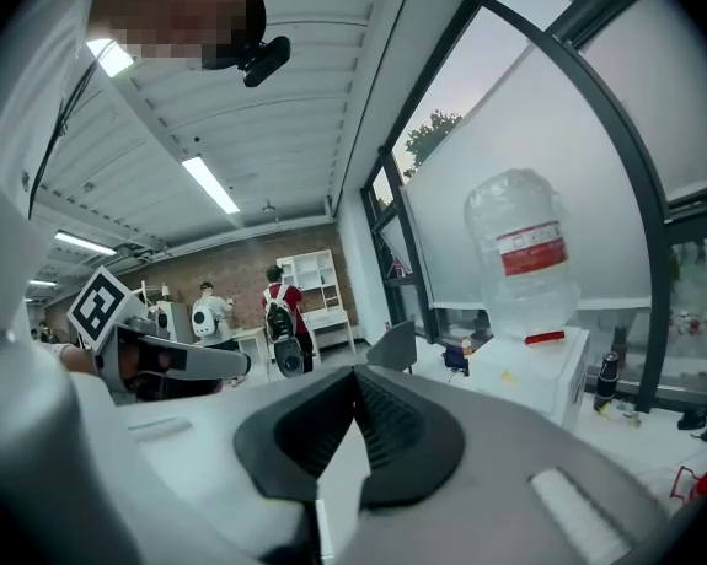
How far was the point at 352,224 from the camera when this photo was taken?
2797 millimetres

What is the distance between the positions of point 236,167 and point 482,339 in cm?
320.2

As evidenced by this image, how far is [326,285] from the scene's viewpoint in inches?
138.60

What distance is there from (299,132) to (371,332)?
295.6 cm

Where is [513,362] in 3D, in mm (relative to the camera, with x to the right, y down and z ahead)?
(400, 204, 361)

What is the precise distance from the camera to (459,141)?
95.7 centimetres

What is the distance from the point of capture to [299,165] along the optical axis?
7.386 feet

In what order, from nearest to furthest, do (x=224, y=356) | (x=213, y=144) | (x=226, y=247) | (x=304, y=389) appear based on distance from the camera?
1. (x=304, y=389)
2. (x=224, y=356)
3. (x=213, y=144)
4. (x=226, y=247)

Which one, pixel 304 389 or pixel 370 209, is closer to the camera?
pixel 304 389

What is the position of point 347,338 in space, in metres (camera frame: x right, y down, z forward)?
(-0.122, 1.123, 3.632)

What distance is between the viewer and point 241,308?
3.398 meters

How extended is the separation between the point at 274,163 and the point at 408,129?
1700mm

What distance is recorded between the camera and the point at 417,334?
212.2cm

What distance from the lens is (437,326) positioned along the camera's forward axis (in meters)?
1.768

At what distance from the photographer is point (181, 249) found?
9.723 feet

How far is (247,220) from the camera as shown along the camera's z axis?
335.7 cm

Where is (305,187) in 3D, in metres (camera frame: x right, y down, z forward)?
(-0.803, -1.595, 2.836)

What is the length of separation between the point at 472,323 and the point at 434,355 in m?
0.425

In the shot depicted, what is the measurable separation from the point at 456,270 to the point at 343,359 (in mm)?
2297

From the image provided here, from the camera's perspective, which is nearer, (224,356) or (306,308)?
(224,356)

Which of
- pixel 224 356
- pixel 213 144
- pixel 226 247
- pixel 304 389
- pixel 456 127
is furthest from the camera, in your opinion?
pixel 226 247

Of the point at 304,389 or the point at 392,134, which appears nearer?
the point at 304,389

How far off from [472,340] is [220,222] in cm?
427.8
